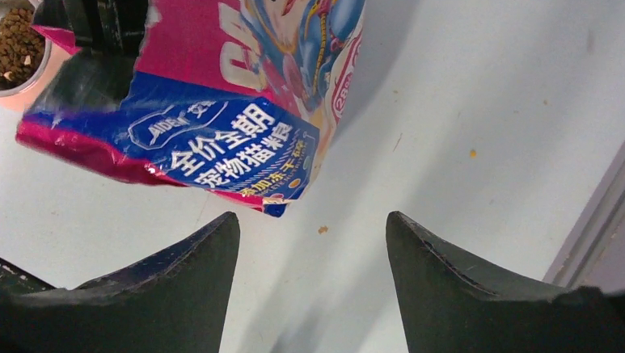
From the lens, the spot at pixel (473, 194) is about 0.439 m away.
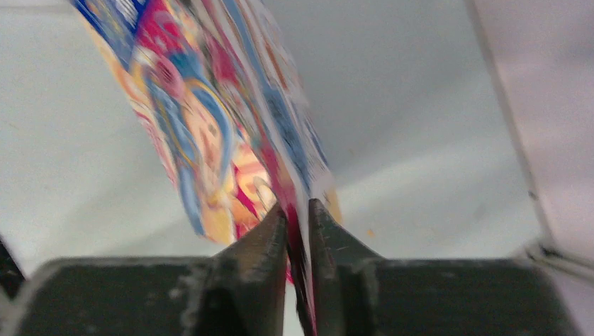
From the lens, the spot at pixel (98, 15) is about 0.237 m away.
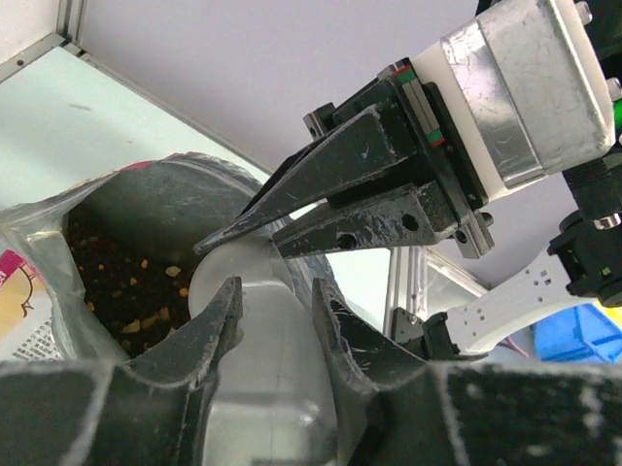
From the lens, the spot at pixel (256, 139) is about 0.827 m away.
